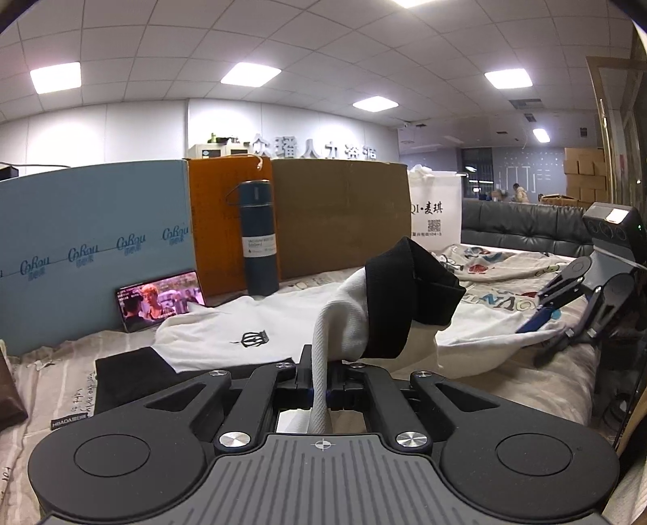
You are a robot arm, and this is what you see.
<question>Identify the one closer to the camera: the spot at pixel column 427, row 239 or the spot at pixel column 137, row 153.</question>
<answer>spot at pixel column 427, row 239</answer>
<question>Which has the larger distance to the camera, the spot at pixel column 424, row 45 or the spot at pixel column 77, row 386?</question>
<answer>spot at pixel column 424, row 45</answer>
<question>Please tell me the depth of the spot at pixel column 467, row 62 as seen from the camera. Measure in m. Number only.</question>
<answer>2.61</answer>
